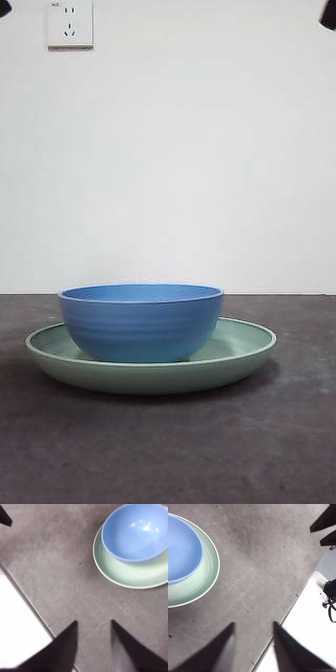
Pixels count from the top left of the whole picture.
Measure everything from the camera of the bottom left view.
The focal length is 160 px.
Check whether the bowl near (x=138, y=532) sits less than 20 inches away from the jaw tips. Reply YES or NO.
YES.
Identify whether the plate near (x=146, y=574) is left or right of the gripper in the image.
Right.
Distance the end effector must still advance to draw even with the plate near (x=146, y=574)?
7.8 inches.
